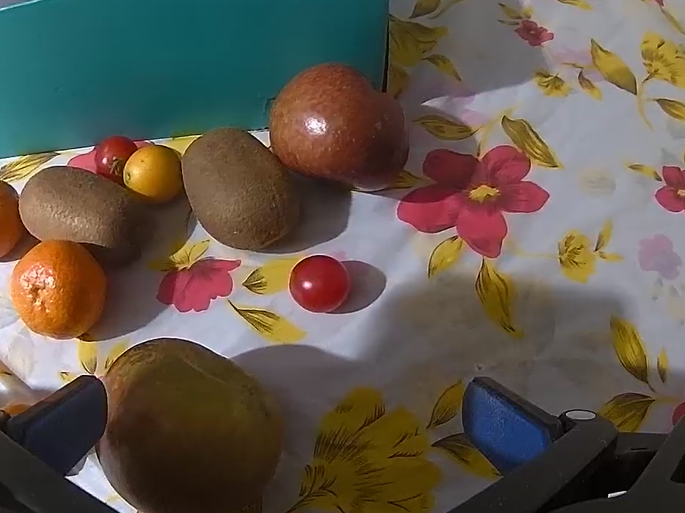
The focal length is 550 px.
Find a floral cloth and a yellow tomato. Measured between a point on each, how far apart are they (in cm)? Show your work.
Floral cloth: pixel (618, 217), depth ≈ 26.3 cm
Yellow tomato: pixel (151, 175), depth ≈ 26.6 cm
Offset across the image ≈ 25.3 cm
Depth offset = 26.6 − 26.3 = 0.3 cm
Total distance = √(offset across the image² + depth offset²) = √(25.3² + 0.3²) = 25.3 cm
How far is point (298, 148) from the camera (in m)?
0.243
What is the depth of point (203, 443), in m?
0.163
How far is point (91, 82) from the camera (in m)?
0.268
